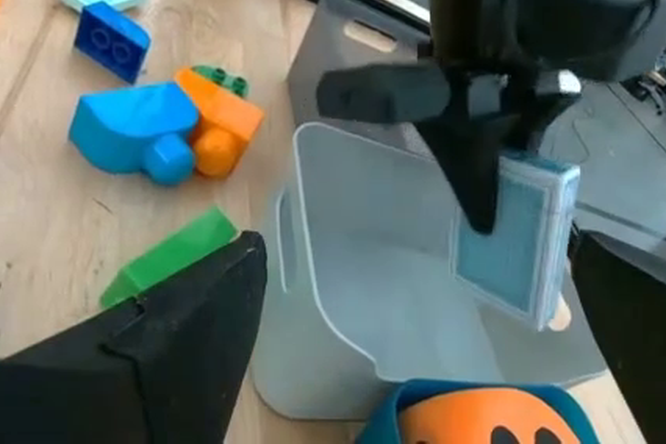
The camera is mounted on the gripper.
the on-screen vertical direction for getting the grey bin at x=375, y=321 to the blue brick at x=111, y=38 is up
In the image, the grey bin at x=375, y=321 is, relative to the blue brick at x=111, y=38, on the right.
